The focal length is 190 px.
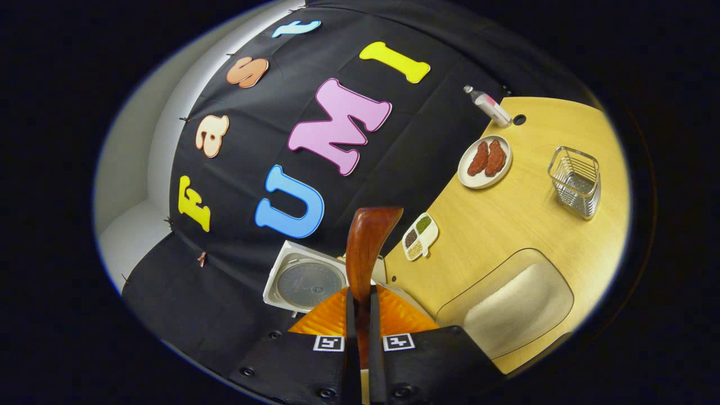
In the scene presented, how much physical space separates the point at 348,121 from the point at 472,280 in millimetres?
682

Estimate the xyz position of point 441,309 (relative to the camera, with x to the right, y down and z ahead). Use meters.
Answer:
(0.196, 0.286, 0.337)

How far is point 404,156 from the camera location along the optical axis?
0.657m

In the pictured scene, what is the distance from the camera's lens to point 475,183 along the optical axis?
0.449m

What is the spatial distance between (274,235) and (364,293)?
2.626 feet

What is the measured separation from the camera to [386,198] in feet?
2.427

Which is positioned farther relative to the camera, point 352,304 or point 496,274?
point 496,274

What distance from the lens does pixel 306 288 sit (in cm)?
46.2

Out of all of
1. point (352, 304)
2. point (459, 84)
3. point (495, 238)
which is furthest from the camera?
point (459, 84)

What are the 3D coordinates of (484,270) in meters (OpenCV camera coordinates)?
(0.268, 0.159, 0.302)

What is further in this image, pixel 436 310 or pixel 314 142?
pixel 314 142

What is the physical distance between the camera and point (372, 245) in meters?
0.111

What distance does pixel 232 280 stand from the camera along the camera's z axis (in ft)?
2.498

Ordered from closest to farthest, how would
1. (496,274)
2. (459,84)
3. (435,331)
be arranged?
(435,331) → (496,274) → (459,84)

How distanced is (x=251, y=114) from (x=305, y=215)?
574 mm

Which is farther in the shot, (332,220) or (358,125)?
(332,220)

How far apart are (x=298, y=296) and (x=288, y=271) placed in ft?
0.367

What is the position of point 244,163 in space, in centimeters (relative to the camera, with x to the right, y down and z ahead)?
(-51.7, -21.5, 65.3)

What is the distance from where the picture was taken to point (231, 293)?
2.511 feet

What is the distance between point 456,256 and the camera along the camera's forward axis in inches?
15.94

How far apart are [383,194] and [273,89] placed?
0.696 meters

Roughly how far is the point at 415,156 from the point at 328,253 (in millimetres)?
634

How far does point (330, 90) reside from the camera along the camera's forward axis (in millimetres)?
536
